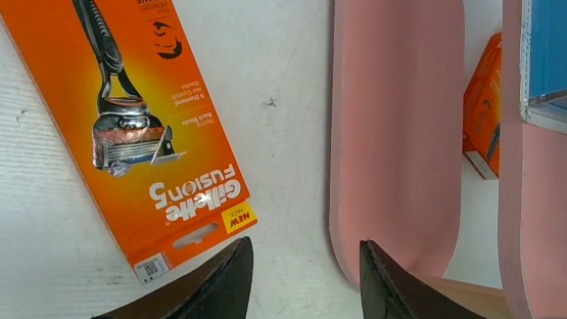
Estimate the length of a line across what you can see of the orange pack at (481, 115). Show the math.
True size: about 16.1 cm
Opposite edges: (481, 175), (483, 52)
Size in the image = sqrt((483 - 481)^2 + (175 - 52)^2) = 123 px
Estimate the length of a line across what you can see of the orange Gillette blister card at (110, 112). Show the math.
True size: about 10.0 cm
Opposite edges: (62, 137), (198, 69)
Size in the image = sqrt((198 - 62)^2 + (137 - 69)^2) = 152 px
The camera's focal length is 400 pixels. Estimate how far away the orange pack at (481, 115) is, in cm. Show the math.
Depth = focal length * true size / size in the image = 400 * 16.1 / 123 = 52.4 cm
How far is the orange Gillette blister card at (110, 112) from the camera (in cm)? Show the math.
Depth = focal length * true size / size in the image = 400 * 10.0 / 152 = 26.3 cm
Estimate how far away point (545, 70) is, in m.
0.222
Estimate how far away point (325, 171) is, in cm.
38.7
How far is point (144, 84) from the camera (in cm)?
26.8
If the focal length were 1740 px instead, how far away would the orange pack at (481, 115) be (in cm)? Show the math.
Depth = focal length * true size / size in the image = 1740 * 16.1 / 123 = 227.8 cm
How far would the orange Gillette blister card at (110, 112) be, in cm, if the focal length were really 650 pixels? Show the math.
Depth = focal length * true size / size in the image = 650 * 10.0 / 152 = 42.8 cm
